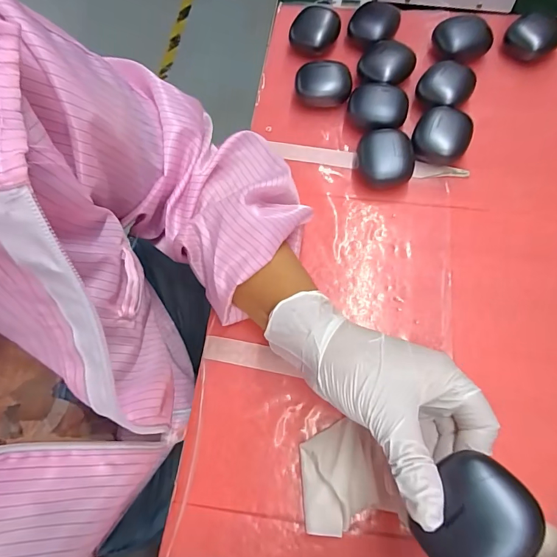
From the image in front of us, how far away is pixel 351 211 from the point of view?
0.359 m

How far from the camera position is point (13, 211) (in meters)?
0.137

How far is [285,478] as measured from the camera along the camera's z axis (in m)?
0.280

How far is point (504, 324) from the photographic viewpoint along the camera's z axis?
312 mm

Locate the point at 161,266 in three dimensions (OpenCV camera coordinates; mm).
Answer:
(-134, -13, 447)

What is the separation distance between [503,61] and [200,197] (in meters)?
0.372

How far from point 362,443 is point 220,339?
13.6cm

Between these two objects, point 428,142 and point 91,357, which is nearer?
point 91,357

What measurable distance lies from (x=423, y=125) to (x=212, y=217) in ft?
0.751

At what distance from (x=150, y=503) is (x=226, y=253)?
0.293 metres

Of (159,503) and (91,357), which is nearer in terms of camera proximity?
(91,357)

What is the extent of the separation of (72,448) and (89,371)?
5.4cm

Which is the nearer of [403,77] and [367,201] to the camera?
[367,201]

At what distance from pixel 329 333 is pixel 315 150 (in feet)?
0.741

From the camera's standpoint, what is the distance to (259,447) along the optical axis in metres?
0.289

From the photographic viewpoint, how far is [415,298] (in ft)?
1.042

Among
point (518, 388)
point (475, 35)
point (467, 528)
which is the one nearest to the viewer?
point (467, 528)

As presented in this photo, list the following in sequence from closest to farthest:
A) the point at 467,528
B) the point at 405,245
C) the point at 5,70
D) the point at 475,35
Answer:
the point at 5,70 → the point at 467,528 → the point at 405,245 → the point at 475,35

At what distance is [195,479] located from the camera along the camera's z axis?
286 millimetres

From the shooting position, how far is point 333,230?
35.2cm

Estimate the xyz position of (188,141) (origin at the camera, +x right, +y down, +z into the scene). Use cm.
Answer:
(-6.7, -10.3, 29.2)

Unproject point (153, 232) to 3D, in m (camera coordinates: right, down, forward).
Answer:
(-0.105, -0.039, 0.329)

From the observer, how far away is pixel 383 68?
394mm
